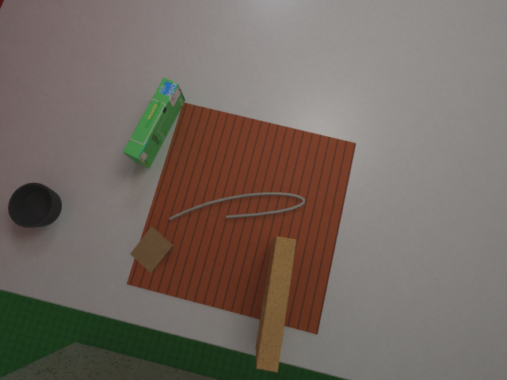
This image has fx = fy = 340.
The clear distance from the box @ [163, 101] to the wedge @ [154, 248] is 9.6 centimeters.
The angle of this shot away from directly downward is 11 deg.
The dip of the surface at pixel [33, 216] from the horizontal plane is 0 deg.
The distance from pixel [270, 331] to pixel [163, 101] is 35.7 centimeters.
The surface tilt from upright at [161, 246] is 72 deg.
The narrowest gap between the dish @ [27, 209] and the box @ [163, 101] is 12.7 centimeters.
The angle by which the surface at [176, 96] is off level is 89 deg.
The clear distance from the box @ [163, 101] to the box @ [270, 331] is 22.9 centimeters.
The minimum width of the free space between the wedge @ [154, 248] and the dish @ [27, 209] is 12.9 centimeters.
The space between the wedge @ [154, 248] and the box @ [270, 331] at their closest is 14.8 centimeters.
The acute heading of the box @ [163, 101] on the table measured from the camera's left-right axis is 66 deg.
